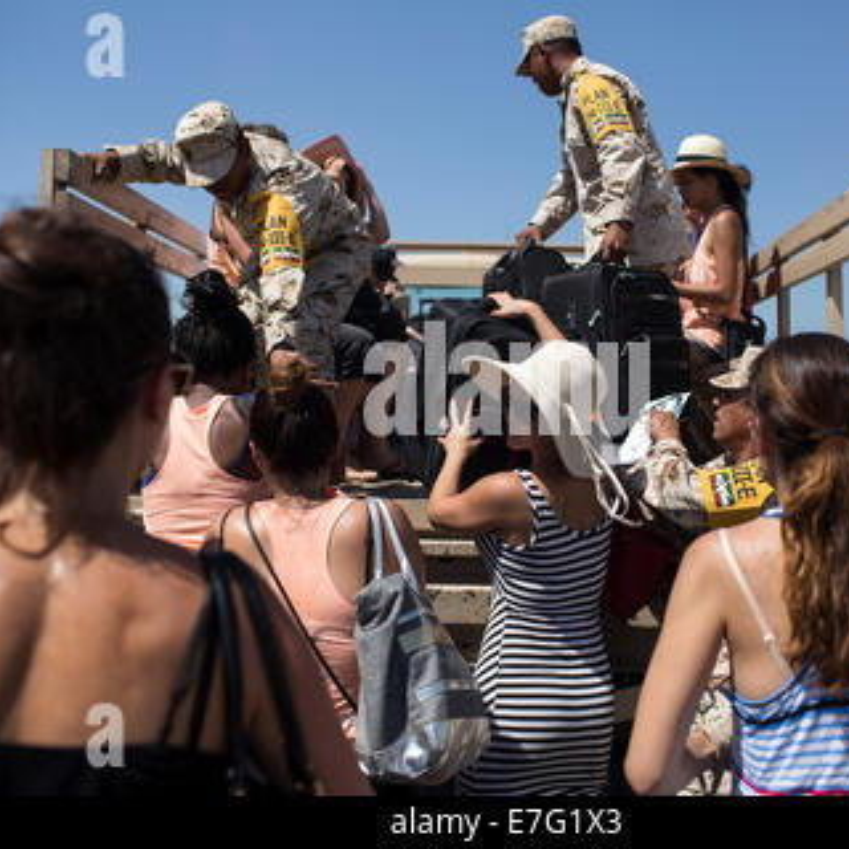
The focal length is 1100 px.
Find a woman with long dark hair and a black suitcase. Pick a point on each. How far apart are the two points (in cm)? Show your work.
Woman with long dark hair: at (813, 611), depth ≈ 196.2 cm
Black suitcase: at (431, 409), depth ≈ 315.2 cm
Offset across the image ≈ 84.7 cm
Depth offset = 315.2 - 196.2 = 119.0 cm
Distance = √(offset across the image² + depth offset²) = √(84.7² + 119.0²) = 146.1 cm
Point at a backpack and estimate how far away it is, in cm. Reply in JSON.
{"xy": [412, 680], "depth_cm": 228.8}
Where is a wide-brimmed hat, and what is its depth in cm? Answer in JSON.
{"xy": [563, 409], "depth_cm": 269.3}
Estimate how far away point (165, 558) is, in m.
1.588
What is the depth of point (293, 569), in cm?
254.5
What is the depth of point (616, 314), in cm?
324.7
